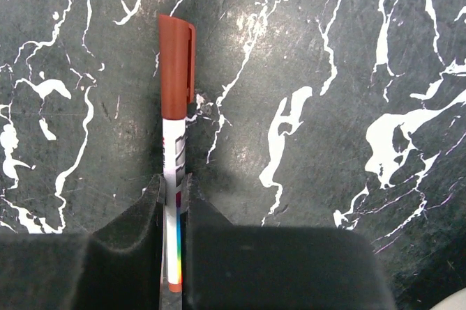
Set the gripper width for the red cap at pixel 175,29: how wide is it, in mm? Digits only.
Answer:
15
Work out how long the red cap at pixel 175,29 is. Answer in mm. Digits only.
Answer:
40
